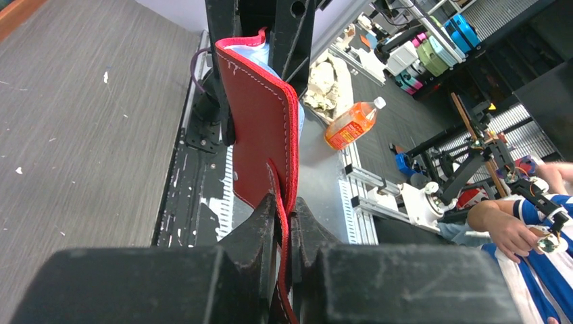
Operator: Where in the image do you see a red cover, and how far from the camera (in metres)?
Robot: (260,127), 0.13 metres
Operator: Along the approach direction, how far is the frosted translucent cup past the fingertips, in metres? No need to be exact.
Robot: Can't see any frosted translucent cup
